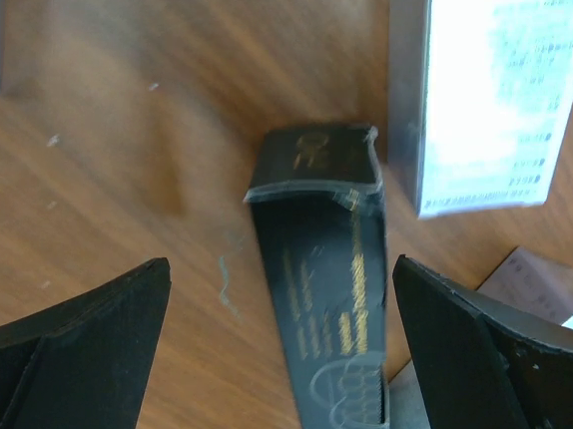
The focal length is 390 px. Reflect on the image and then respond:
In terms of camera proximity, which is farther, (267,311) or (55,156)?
(267,311)

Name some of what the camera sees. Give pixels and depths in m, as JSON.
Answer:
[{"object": "black carton", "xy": [330, 299], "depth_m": 0.136}]

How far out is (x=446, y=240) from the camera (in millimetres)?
184

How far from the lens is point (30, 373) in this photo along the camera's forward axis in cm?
6.8

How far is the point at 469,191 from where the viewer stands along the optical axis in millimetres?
126

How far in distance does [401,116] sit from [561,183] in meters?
0.092

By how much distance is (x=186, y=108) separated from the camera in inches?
5.74

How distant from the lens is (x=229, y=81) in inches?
5.56

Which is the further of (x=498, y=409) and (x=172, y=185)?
(x=172, y=185)

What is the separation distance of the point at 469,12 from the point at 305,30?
54 millimetres

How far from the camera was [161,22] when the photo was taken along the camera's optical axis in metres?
0.130

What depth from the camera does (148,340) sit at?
12.4cm

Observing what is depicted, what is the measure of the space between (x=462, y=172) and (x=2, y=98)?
6.39 inches

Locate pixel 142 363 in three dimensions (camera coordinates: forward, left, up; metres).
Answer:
(0.119, 0.044, -0.045)

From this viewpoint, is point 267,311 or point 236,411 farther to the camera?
point 236,411

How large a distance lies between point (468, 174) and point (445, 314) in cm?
4.7

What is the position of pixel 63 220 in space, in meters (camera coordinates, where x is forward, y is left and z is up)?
(0.171, 0.098, -0.003)

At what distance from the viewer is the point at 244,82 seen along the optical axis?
0.465 feet
